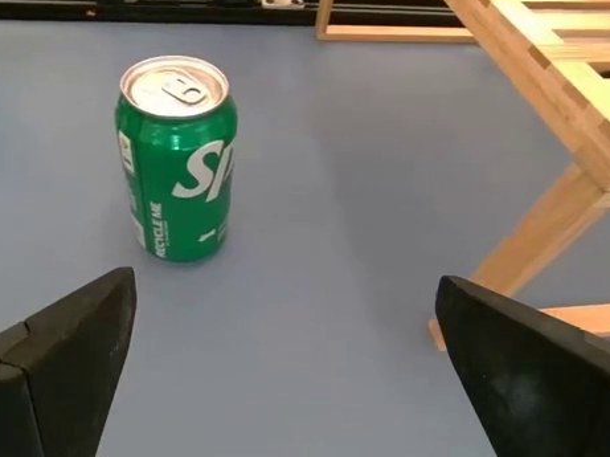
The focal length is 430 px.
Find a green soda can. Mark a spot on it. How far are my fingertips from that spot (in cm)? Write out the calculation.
Where the fingertips would meet: at (291, 293), depth ≈ 10.9 cm
Green soda can: at (176, 159), depth ≈ 21.7 cm
Forward = object depth − fingertip depth = 21.7 − 10.9 = 10.8 cm
Right of the fingertips ≈ -4.8 cm
Down from the fingertips ≈ -4.9 cm
Total distance = √(forward² + right² + down²) = √(10.8² + (-4.8)² + (-4.9)²) = 12.8 cm
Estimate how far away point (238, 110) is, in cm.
40.9
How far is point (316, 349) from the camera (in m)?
0.266
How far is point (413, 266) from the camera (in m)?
0.311
